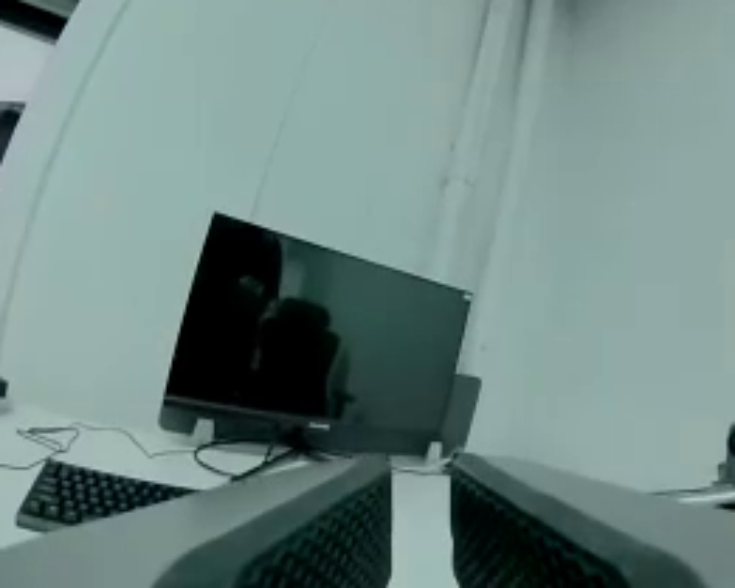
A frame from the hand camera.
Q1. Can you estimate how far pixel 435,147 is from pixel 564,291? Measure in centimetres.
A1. 59.1

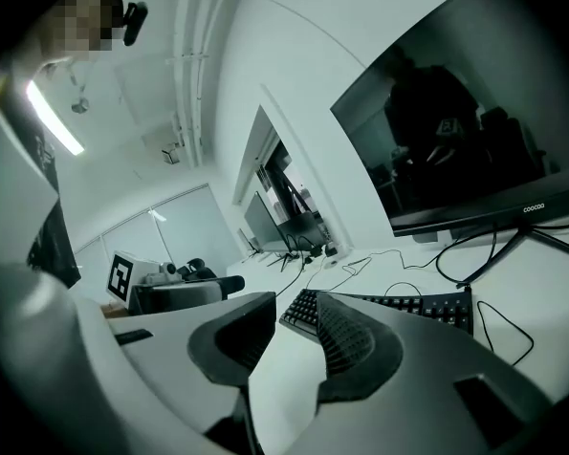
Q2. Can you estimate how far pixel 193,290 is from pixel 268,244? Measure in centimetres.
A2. 88.9

